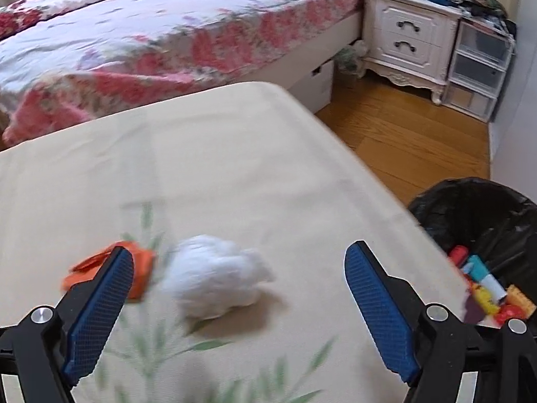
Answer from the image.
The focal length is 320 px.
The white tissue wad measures 47 mm across.
